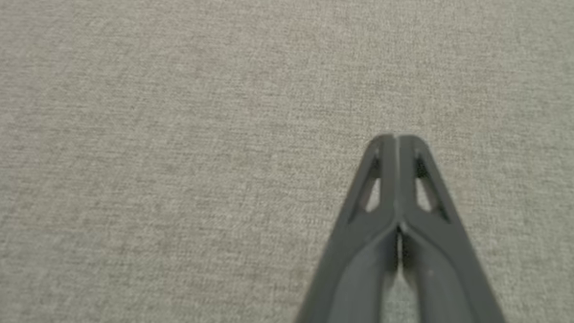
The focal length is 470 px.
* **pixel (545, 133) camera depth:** 16.8 cm
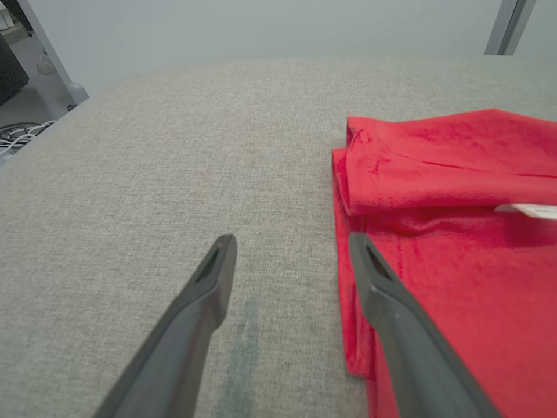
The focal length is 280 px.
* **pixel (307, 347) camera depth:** 11.2 cm
